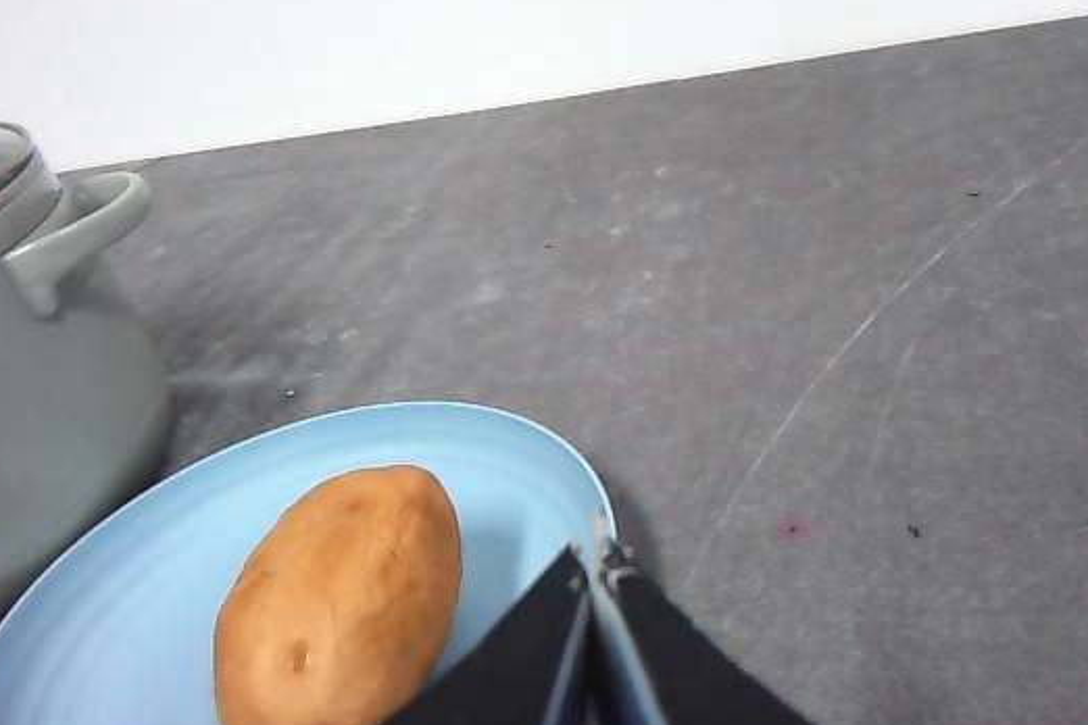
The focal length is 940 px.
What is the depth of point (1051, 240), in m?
0.426
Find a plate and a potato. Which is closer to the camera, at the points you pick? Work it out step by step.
Plate: pixel (92, 669), depth: about 30.5 cm
Potato: pixel (334, 621), depth: about 24.0 cm
Comparison: 24.0 < 30.5
Answer: potato
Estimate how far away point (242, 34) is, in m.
0.789
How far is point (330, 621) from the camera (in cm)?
24.0
